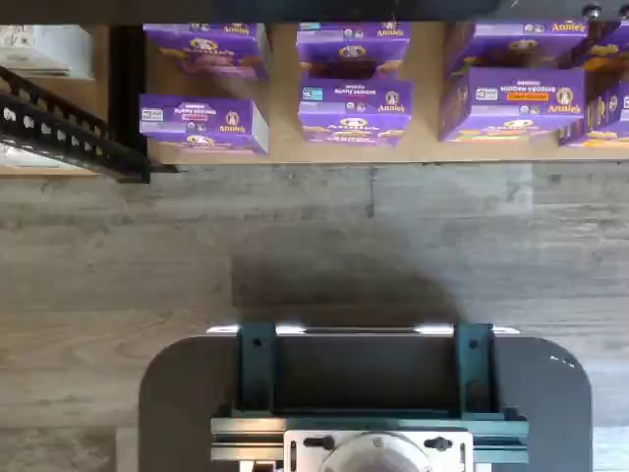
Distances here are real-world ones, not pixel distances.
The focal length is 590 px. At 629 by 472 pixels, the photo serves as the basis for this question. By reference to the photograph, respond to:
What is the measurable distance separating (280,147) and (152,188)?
0.818 feet

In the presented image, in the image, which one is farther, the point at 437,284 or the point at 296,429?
the point at 437,284

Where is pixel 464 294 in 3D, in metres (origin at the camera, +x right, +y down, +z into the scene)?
(0.241, 0.081, 1.009)

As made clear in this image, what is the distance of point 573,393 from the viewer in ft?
2.185

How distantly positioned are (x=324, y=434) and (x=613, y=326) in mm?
632

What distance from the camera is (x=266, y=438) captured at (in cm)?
62.0

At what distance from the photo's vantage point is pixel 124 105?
2.975ft

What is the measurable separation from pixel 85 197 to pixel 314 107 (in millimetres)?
512

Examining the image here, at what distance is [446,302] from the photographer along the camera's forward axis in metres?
1.010

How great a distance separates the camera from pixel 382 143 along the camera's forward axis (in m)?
0.911

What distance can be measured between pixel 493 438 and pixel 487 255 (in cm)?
45.1

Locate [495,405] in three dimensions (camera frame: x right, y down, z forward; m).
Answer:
(0.181, 0.166, 0.624)

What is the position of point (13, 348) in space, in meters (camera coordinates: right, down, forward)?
(-0.542, 0.178, 1.044)

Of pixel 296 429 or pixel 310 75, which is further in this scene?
pixel 310 75

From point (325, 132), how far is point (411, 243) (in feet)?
0.896

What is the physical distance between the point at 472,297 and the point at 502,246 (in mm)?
101

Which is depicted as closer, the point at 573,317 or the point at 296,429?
the point at 296,429

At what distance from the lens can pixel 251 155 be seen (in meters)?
0.945

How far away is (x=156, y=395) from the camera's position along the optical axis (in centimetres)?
68.2

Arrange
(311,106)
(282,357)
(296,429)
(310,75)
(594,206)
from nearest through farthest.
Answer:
(296,429)
(282,357)
(311,106)
(310,75)
(594,206)

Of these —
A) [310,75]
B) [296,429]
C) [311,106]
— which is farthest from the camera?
[310,75]

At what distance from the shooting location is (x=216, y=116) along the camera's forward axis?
2.414ft

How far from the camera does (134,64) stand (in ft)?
3.030
